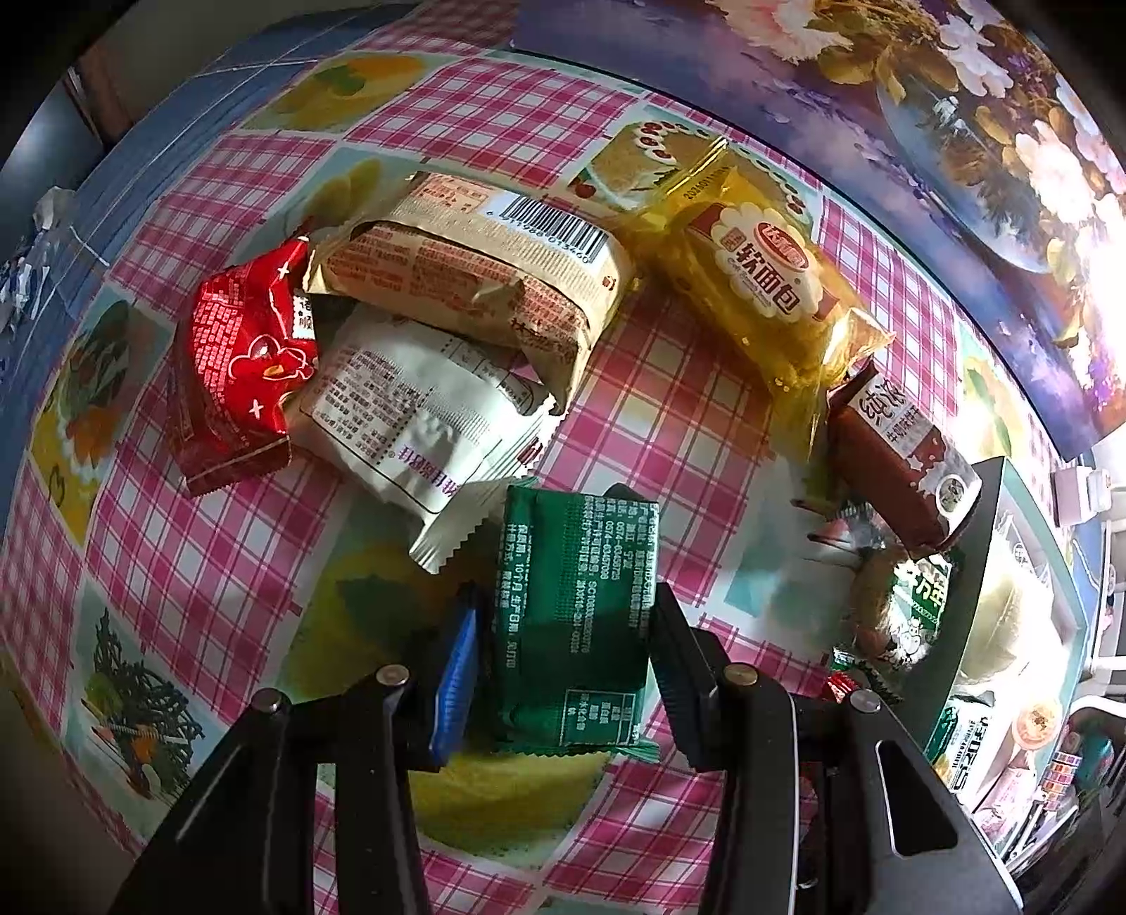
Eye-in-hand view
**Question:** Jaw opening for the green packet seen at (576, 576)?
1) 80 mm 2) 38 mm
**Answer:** 2

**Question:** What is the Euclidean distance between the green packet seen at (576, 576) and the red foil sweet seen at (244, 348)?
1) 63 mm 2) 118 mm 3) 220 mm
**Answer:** 2

